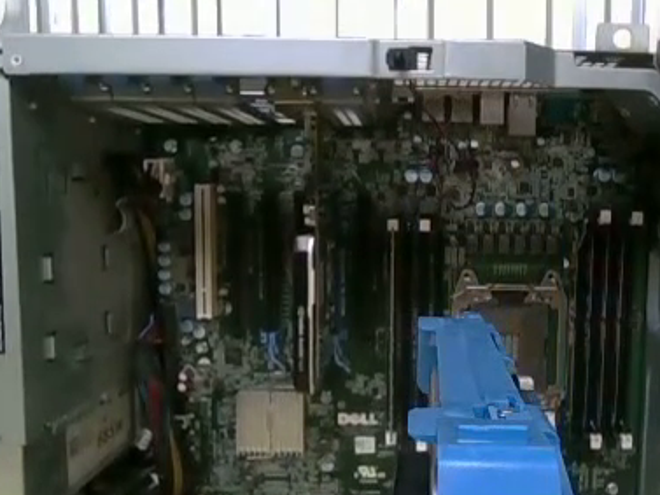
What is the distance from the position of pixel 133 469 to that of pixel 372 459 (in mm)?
154

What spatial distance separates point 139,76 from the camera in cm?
31.5

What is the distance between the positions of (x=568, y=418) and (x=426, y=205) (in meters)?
0.17

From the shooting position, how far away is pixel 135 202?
44.5cm

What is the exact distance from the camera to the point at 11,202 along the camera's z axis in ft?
1.06

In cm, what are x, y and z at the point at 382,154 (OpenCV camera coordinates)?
(3.5, -6.0, 45.0)

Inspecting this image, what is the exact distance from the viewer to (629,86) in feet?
1.00

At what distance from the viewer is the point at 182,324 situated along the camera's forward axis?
0.47 m

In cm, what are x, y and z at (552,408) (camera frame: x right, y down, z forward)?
(14.8, 10.8, 44.6)

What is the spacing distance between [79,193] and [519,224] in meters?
0.26

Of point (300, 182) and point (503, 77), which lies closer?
point (503, 77)

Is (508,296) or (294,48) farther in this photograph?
(508,296)

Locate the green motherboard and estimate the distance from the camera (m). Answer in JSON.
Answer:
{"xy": [440, 282], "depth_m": 0.450}

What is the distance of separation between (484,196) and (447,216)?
0.03 m

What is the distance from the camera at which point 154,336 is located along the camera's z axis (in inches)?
17.28

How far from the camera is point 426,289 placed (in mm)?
451

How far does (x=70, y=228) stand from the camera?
1.226 ft

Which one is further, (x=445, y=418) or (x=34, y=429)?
(x=34, y=429)
